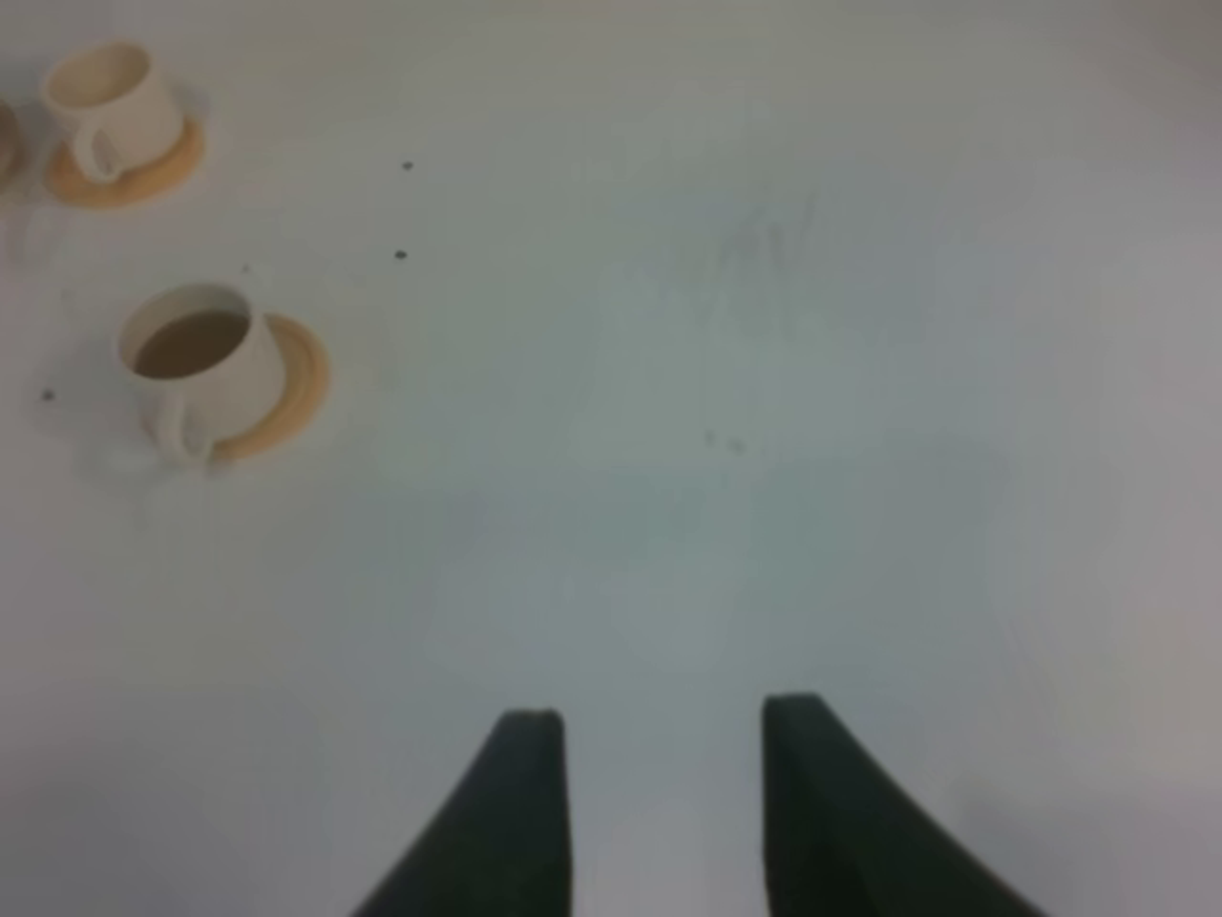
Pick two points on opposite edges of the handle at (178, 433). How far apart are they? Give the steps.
Physical size ~ 2.4 cm
Endpoints: (160, 405), (199, 464)
Apparent size = sqrt((199 - 160)**2 + (464 - 405)**2) = 71 px
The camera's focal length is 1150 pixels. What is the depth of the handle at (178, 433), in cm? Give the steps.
Depth = focal length * physical size / apparent size = 1150 * 2.4 / 71 = 38.9 cm
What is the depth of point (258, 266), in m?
0.478
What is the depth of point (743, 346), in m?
0.429
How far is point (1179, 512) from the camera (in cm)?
37.1
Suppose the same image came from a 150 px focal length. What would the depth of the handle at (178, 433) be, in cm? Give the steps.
Depth = focal length * physical size / apparent size = 150 * 2.4 / 71 = 5.1 cm
